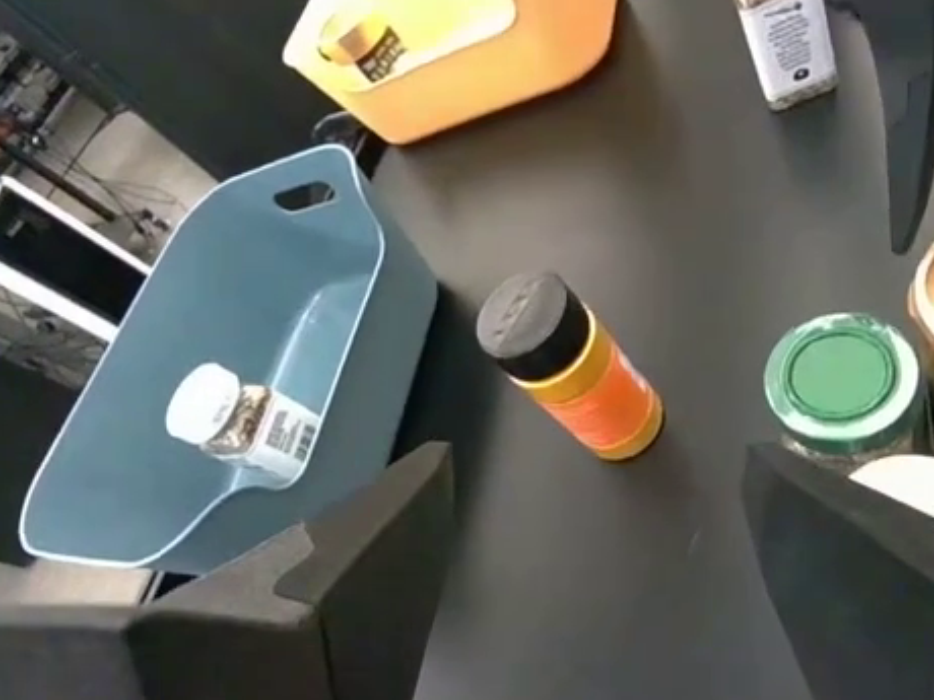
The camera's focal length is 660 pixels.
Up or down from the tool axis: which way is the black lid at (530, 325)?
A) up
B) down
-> B)
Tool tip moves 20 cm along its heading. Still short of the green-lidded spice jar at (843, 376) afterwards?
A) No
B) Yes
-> A)
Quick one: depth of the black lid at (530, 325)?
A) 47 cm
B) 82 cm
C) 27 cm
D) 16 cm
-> C)
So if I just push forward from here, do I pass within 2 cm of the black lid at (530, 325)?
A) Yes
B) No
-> B)
